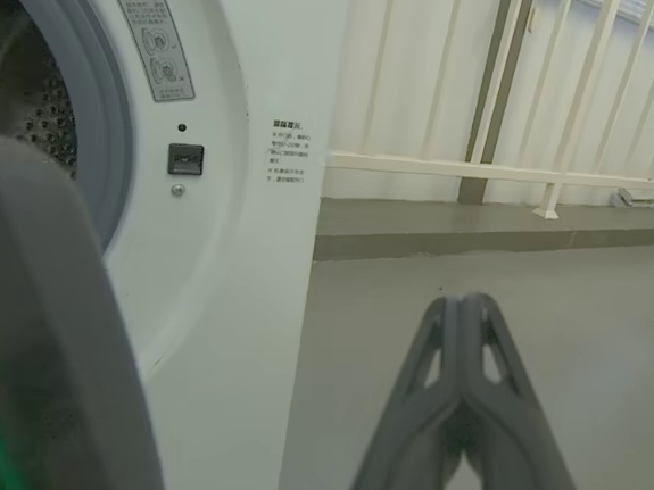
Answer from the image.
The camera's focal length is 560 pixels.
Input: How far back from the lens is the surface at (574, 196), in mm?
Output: The depth is 1709 mm.
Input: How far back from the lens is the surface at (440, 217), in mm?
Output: The depth is 1580 mm.
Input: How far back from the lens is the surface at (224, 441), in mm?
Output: The depth is 512 mm.
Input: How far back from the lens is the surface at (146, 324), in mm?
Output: The depth is 452 mm.
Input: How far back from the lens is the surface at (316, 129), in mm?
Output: The depth is 417 mm.
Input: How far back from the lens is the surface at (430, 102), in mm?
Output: The depth is 1460 mm.
